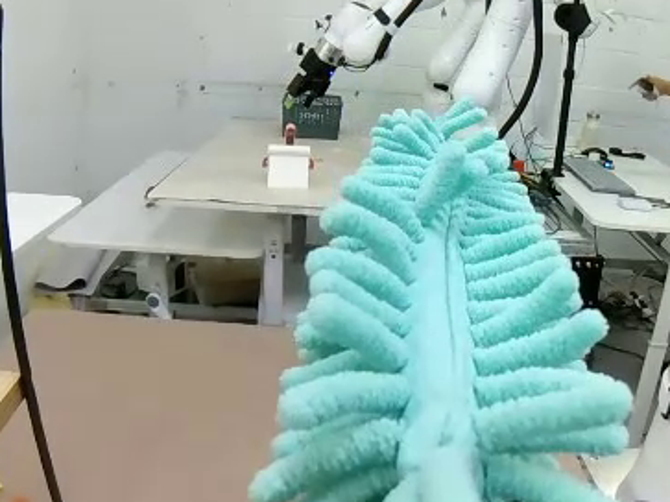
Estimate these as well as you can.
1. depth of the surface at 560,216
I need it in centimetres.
Approximately 175.5 cm.
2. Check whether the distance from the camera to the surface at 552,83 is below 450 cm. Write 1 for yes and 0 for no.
1
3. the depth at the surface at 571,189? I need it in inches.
It's roughly 72.5 in from the lens.
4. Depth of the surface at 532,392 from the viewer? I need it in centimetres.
The depth is 10.2 cm.
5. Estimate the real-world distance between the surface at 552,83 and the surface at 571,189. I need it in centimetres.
Around 69.9 cm, point to point.
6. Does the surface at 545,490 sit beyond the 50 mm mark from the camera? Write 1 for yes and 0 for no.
1
